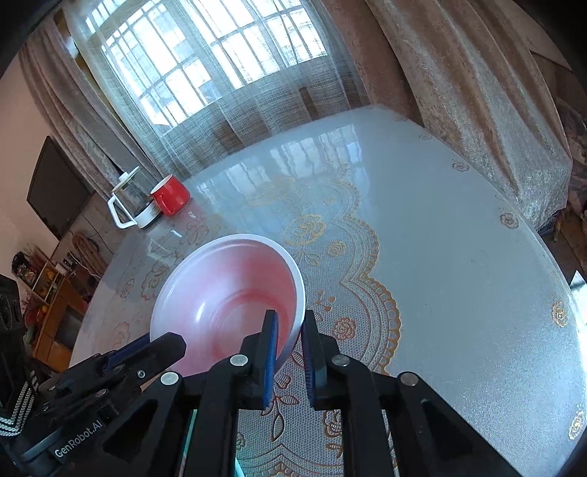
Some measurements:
Query: Which one is closer to the lens, point column 170, row 317 or point column 216, row 317, in this image?
Result: Point column 170, row 317.
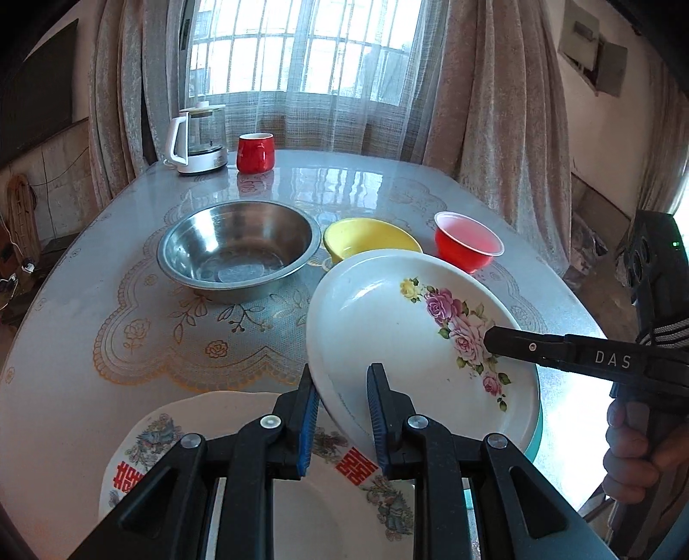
Query: Which one is closer to the lens, point column 567, row 289 or point column 392, row 189, in this image?
Result: Point column 567, row 289.
